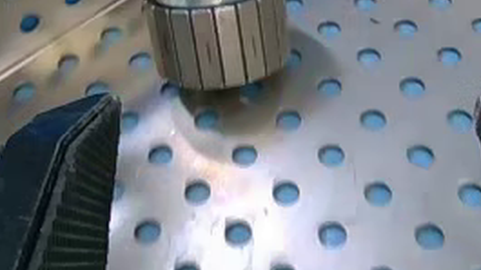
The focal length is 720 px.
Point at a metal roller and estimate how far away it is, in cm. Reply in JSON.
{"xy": [218, 33], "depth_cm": 16.8}
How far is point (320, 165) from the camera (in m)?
0.171
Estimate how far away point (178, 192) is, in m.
0.170
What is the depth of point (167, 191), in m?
0.170
